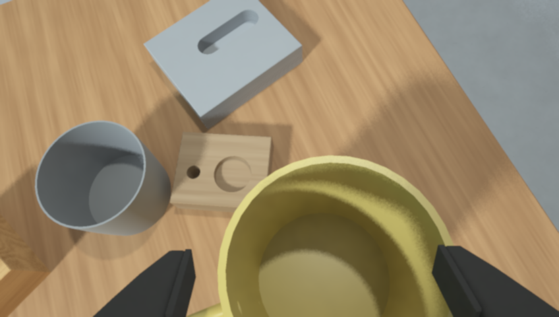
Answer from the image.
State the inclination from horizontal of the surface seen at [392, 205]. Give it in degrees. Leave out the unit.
90
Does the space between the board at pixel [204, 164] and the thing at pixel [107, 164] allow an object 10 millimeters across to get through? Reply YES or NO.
NO
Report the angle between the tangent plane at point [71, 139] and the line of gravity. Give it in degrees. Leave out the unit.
2
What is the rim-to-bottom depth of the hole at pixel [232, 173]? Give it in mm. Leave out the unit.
5
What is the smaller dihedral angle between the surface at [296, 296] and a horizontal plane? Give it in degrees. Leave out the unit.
0
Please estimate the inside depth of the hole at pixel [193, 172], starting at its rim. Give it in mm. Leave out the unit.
17
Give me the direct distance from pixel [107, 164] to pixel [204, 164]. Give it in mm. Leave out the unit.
77
